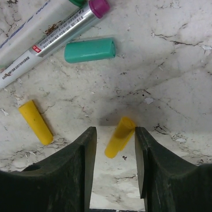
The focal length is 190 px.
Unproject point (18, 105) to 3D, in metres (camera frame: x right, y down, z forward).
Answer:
(-0.073, 0.000, 0.168)

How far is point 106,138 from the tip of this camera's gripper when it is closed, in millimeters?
21

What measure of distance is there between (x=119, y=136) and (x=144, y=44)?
0.073 meters

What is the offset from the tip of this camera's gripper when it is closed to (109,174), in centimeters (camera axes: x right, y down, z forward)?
(-0.4, 5.0, 4.5)

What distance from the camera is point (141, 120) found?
0.486 feet

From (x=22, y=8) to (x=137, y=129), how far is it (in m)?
0.106

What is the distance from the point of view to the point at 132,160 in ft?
0.576

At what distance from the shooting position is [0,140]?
0.656 feet

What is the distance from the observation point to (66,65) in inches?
5.38

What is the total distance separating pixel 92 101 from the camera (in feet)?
0.488

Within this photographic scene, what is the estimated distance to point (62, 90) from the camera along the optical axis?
14.9 cm

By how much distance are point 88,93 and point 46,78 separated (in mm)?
33

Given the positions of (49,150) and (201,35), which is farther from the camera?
(49,150)

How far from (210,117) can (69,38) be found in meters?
0.110

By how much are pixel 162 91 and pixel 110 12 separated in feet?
0.200

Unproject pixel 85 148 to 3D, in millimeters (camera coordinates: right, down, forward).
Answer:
(-10, 22, 103)

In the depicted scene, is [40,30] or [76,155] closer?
[76,155]

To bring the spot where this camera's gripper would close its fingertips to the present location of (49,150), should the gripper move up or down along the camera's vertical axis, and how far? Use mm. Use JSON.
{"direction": "down", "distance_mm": 24}

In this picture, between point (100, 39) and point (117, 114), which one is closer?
point (100, 39)

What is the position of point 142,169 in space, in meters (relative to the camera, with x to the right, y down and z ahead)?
(0.018, 0.031, 0.092)

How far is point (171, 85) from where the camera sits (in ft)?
0.414

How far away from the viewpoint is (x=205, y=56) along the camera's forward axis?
0.364 ft

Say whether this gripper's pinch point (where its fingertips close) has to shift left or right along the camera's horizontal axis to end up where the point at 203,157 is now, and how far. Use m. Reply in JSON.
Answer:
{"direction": "right", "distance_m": 0.075}

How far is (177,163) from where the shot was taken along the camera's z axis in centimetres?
7.5

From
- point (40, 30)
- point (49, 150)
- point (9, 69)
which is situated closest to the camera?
point (40, 30)

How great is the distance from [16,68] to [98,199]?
0.170 metres

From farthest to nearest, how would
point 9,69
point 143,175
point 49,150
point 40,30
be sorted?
point 49,150
point 9,69
point 40,30
point 143,175
